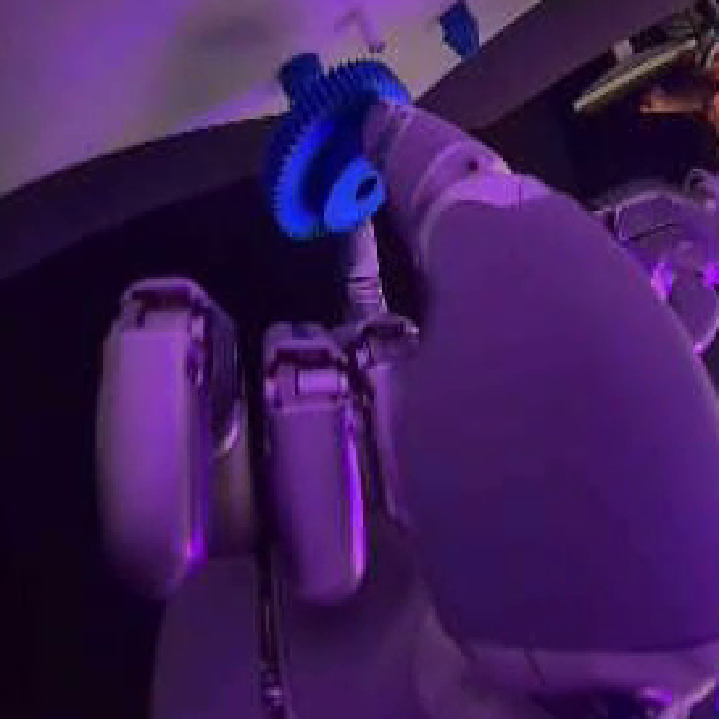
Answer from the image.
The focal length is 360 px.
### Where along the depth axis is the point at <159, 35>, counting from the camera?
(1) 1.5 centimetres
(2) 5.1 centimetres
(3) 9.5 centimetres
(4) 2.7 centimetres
(3)

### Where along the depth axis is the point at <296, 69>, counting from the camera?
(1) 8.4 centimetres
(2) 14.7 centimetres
(2)

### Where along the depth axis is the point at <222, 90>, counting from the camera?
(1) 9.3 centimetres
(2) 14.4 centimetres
(2)

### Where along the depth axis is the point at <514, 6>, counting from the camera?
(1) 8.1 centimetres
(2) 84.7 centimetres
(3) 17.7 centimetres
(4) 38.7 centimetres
(3)

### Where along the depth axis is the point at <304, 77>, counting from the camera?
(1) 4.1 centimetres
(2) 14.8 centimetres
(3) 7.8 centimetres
(2)

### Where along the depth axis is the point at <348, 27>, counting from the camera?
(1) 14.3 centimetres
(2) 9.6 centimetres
(1)

